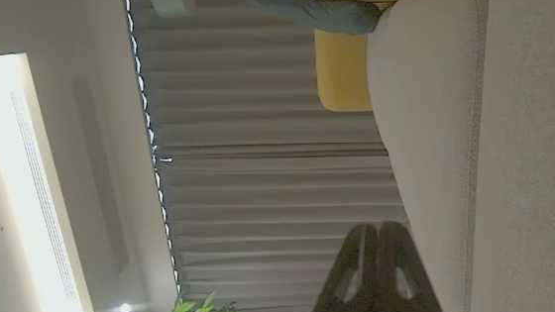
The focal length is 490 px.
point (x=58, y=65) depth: 3.64 m.
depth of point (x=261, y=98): 4.03 m.
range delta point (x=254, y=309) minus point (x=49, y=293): 1.24 m.
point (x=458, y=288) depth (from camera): 0.68 m.
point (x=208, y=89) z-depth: 4.07 m.
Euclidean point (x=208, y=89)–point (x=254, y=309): 2.00 m.
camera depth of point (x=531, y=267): 0.26 m.
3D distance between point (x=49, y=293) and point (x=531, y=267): 3.47 m.
